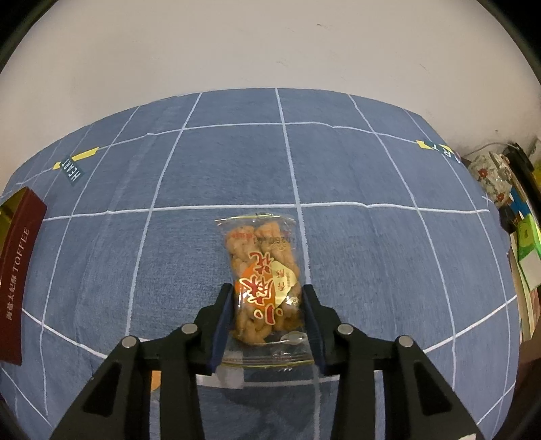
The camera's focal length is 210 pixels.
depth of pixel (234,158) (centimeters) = 19
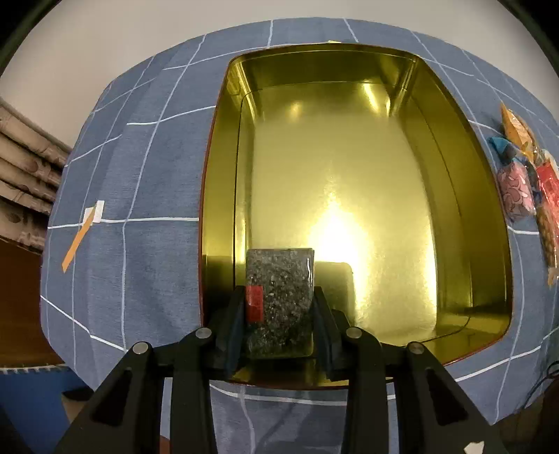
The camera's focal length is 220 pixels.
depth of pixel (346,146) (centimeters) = 15
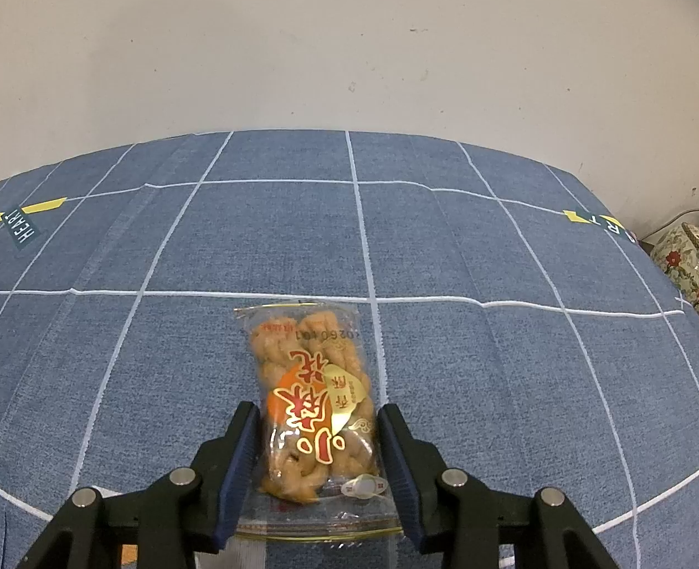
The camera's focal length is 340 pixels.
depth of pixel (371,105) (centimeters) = 33
